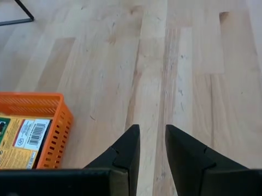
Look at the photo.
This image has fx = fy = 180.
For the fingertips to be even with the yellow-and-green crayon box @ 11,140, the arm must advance 107 mm.
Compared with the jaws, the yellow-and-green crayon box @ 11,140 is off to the left.
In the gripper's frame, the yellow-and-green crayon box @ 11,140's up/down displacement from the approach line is 77 mm down.
